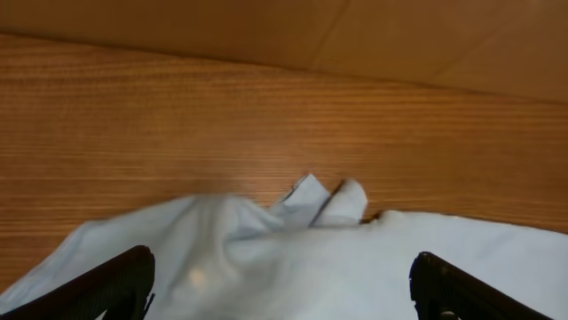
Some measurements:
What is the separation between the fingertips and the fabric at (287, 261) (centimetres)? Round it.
16 centimeters.
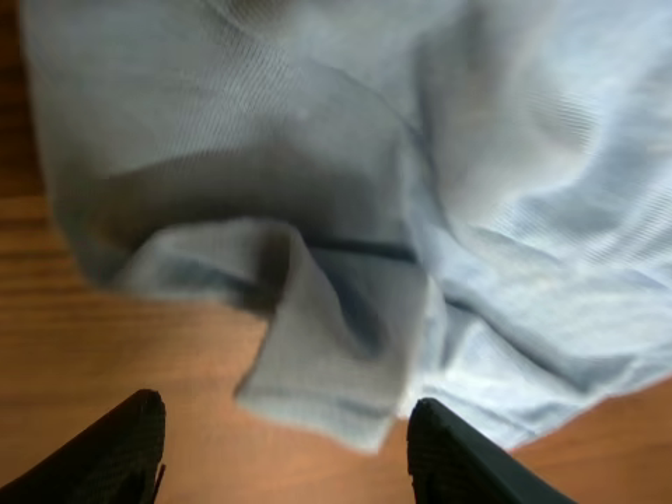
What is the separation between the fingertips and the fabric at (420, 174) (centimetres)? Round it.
6 centimeters.
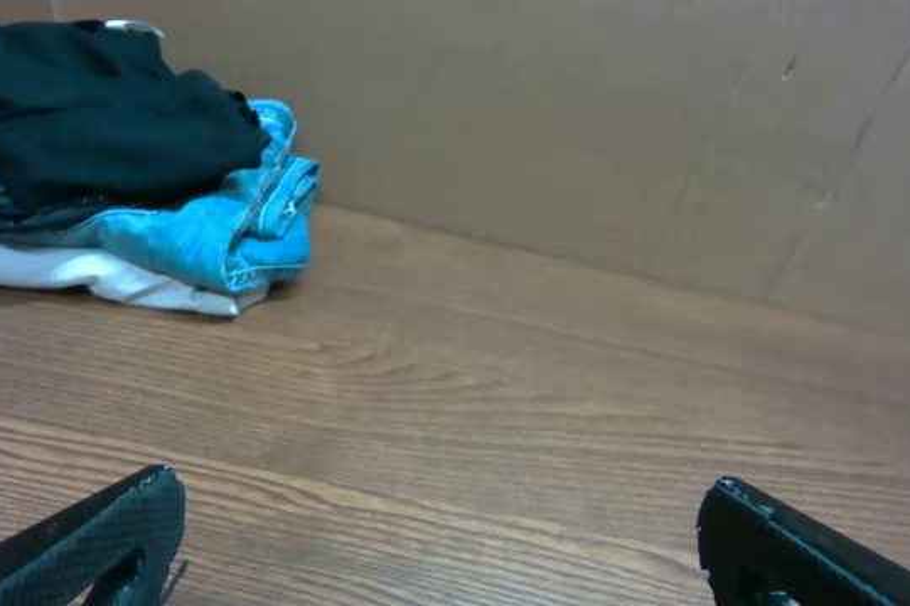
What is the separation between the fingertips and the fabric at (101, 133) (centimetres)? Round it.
37 centimeters.
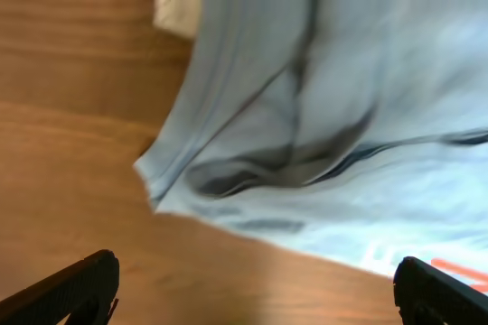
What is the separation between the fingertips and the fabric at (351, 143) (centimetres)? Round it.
10 centimeters.
